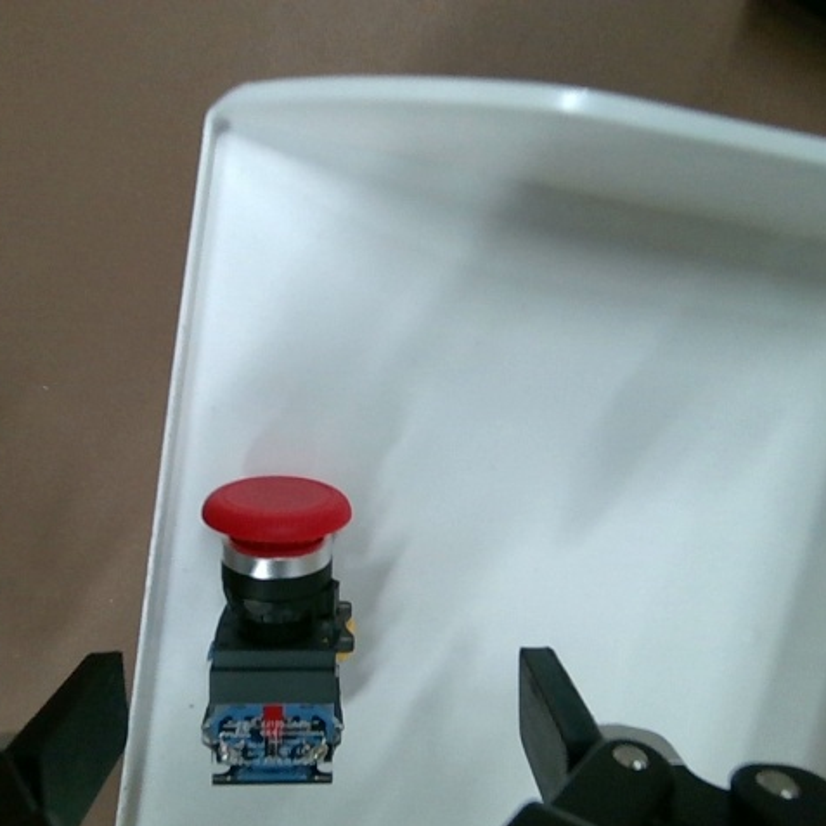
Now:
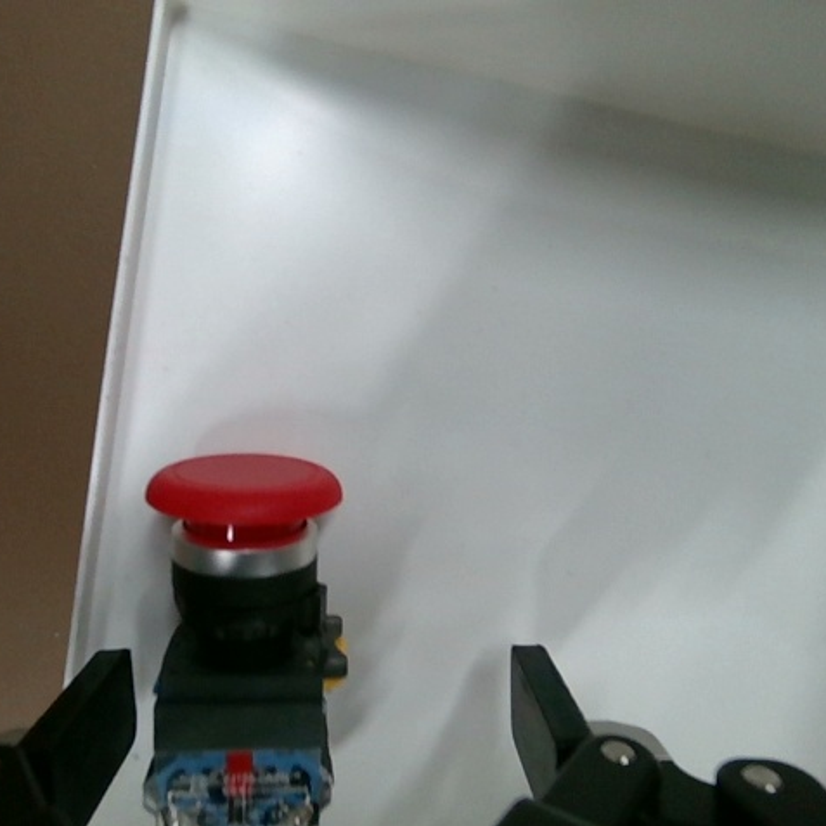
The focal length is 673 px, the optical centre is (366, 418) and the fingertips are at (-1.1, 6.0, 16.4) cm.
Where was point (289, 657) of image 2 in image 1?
[310, 635]
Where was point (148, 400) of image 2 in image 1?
[201, 433]
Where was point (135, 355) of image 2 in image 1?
[191, 401]
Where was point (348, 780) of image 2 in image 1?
[357, 727]
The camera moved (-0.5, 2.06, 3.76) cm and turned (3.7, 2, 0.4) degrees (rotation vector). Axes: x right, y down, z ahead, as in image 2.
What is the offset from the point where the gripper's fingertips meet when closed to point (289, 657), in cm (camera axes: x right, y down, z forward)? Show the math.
Match in image 1: (310, 635)
Lens distortion: small
Corrected for the turn = (310, 635) rotated by (-3.7, -2, -0.4) degrees = (286, 685)
Shift in y = 685 - 657 = 28 px
Pixels from centre = 685 - 418 = 267 px
Depth = (focal length * move down - pixels from centre * move ahead) / shift = (673 * 2.06 - 267 * 3.76) / 28 = (1386.38 - 1003.92) / 28 = 382.46 / 28 = 13.7 cm
Right of the camera = (x - centre x) * depth / focal length = (289 - 366) * 13.7 / 673 = -1.6 cm
Down from the camera = (y - centre y) * depth / focal length = (657 - 418) * 13.7 / 673 = 4.9 cm
From the fingertips = (right, down, depth) - fingertips = (-1.6, 4.9, 13.7) - (-1.1, 6.0, 16.4) = (-0.5, -1.1, -2.7) cm
Between the fingers? maybe
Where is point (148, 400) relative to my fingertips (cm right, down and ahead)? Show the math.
Match in image 1: (201, 433)
Lens distortion: small
Corrected for the turn = (201, 433) rotated by (-3.7, -2, -0.4) degrees = (175, 478)
Shift in y = 478 - 400 = 78 px
Pixels from centre = 478 - 418 = 60 px
Depth = (focal length * move down - pixels from centre * move ahead) / shift = (673 * 2.06 - 60 * 3.76) / 78 = (1386.38 - 225.6) / 78 = 1160.78 / 78 = 14.9 cm
Right of the camera = (x - centre x) * depth / focal length = (148 - 366) * 14.9 / 673 = -4.8 cm
Down from the camera = (y - centre y) * depth / focal length = (400 - 418) * 14.9 / 673 = -0.4 cm
From the fingertips = (right, down, depth) - fingertips = (-4.8, -0.4, 14.9) - (-1.1, 6.0, 16.4) = (-3.7, -6.4, -1.5) cm
Between the fingers? no
